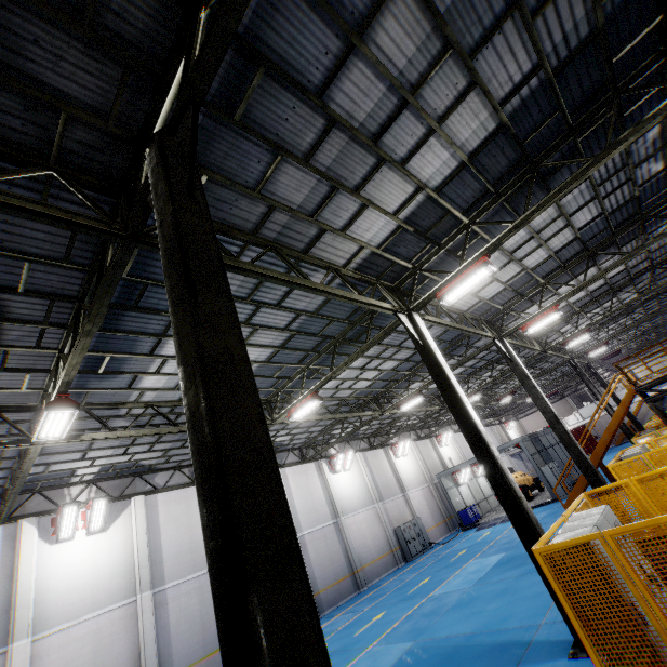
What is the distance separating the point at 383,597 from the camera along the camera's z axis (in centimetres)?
1747

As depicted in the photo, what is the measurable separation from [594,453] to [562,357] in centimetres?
790

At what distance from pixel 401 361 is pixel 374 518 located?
14.5m

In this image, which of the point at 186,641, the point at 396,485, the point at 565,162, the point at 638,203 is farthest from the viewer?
the point at 396,485

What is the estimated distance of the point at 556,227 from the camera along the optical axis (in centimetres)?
1149

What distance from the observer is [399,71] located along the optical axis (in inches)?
219

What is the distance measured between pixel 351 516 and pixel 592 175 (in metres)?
22.9

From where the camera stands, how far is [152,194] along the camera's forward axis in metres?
3.86

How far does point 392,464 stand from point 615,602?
26.1m

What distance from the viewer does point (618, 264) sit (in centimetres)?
1308

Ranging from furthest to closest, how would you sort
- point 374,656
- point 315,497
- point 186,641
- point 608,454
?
point 608,454
point 315,497
point 186,641
point 374,656

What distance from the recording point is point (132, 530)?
1560cm

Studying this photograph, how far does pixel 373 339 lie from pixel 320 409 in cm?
860

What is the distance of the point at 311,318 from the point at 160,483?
13.1 metres

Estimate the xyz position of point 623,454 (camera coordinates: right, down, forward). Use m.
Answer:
(10.49, 4.37, 12.61)

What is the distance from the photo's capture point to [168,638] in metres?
14.3

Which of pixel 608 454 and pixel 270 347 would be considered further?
pixel 608 454

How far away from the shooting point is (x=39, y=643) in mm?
12094

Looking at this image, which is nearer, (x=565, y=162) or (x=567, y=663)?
(x=567, y=663)

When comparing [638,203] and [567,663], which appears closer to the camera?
[567,663]

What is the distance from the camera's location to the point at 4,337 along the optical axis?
7.27 metres

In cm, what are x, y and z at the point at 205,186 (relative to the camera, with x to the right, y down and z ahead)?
(-224, -259, 604)

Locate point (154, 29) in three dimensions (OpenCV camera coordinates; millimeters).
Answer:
(-2177, -3690, 4159)
